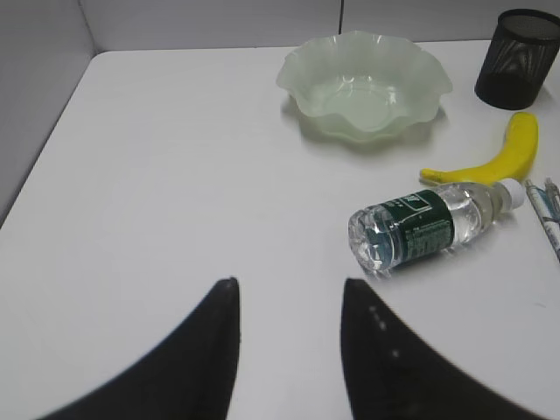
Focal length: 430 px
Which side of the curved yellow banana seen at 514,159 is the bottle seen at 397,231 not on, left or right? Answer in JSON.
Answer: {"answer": "right"}
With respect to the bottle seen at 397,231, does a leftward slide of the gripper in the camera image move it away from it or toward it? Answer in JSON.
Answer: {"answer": "away from it"}
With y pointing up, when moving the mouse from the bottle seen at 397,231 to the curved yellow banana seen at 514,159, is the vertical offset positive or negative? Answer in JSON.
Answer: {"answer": "positive"}
